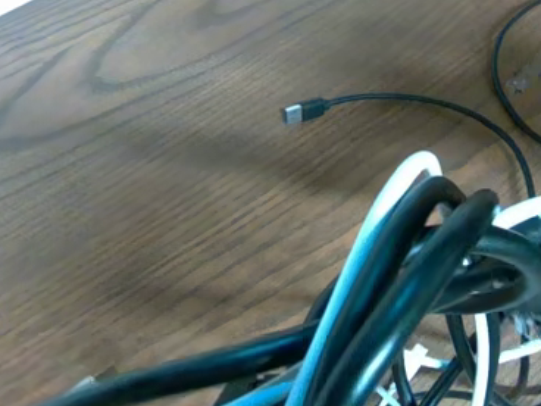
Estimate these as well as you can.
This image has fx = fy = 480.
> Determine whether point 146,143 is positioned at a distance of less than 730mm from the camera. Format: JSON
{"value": true}
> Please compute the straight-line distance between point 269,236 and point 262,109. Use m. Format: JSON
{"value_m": 0.101}
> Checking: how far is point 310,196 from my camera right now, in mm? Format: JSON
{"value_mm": 331}
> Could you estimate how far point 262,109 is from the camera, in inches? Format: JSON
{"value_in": 14.2}
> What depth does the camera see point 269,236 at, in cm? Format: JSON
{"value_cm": 31.9}
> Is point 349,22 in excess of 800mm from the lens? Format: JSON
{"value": false}
